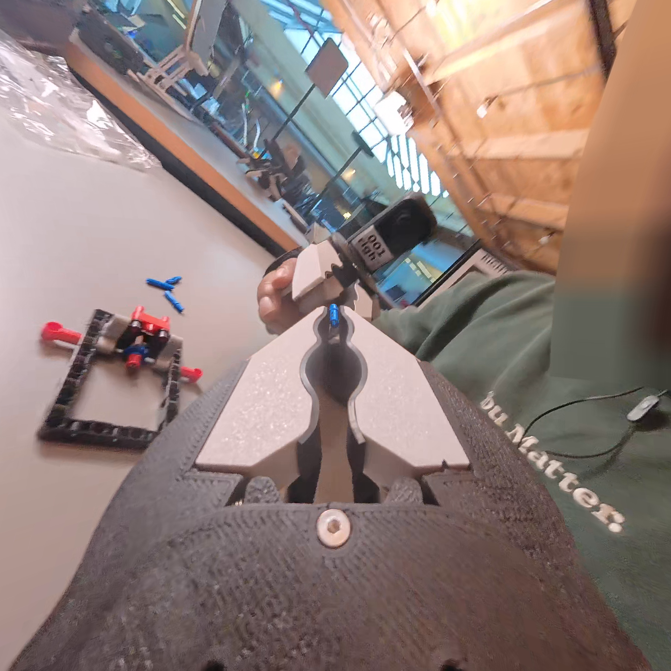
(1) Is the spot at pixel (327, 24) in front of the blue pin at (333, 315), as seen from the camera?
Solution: no
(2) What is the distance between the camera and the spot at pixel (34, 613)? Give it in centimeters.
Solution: approx. 8.9cm
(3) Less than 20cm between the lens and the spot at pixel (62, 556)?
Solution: yes
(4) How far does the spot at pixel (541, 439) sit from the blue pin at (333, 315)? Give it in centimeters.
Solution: approx. 25.3cm
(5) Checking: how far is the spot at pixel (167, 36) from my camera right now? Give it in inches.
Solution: approx. 128.6in
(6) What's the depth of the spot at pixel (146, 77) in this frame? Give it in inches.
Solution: approx. 34.2in
